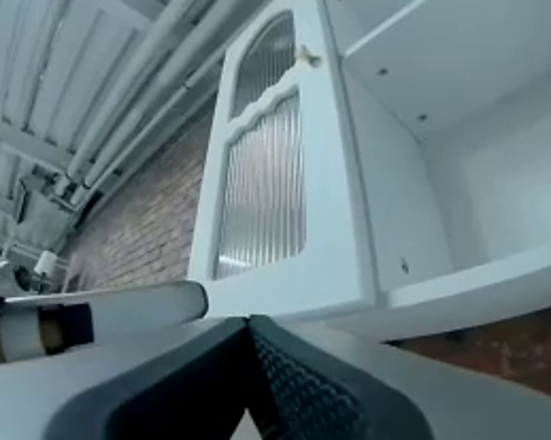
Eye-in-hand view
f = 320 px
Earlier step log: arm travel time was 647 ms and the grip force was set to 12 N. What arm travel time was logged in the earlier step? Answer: 647 ms
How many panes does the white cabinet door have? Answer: The cabinet door has two panes.
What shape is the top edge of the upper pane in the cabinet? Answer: A curved arch
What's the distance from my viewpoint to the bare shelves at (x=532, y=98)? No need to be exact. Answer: 41 cm
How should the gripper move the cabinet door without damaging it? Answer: Gently, without pressing on the glass
